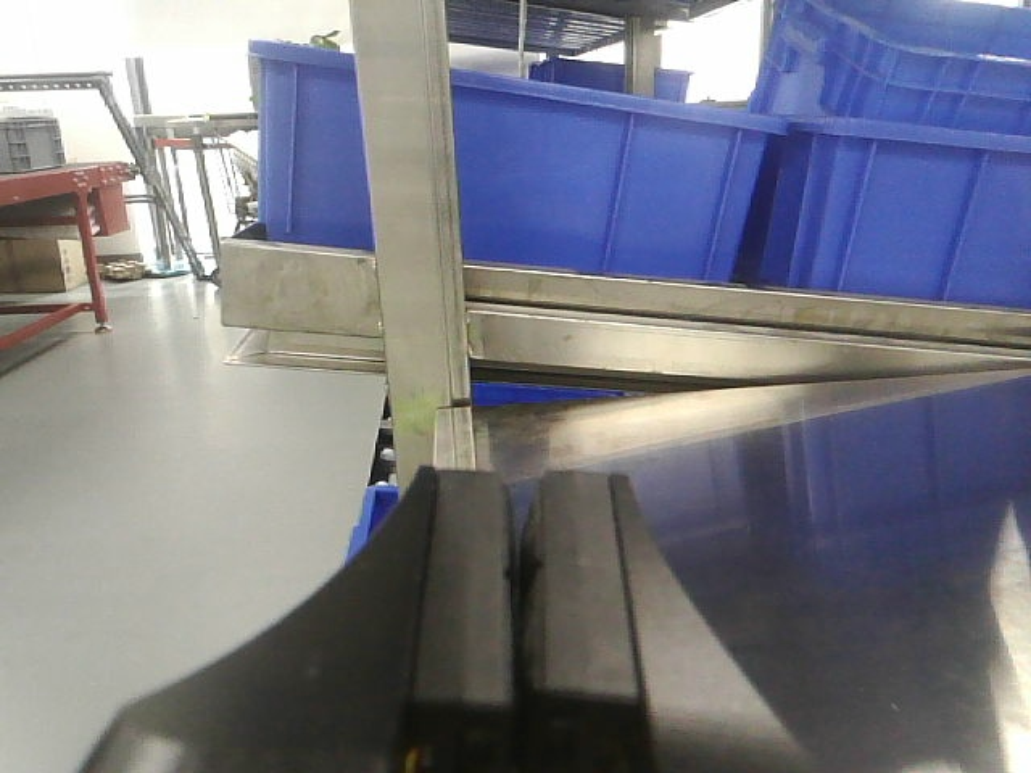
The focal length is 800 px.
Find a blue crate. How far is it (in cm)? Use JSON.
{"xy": [904, 210], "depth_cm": 68.2}
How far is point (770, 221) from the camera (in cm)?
76.7
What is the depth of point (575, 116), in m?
0.69
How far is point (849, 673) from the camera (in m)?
0.31
